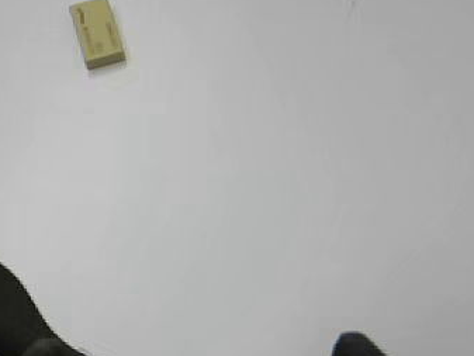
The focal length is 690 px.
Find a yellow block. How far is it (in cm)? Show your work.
Pixel: (96, 33)
Edge pixels: (88, 2), (107, 64)
Span in the image = √((107 - 88)² + (64 - 2)²) = 65 px
True span ≈ 3.4 cm
Distance from the camera = focal length × true span / span in the image = 690 × 3.4 / 65 = 36.1 cm
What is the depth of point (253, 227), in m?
0.359
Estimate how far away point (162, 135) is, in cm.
36.6
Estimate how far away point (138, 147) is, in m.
0.364
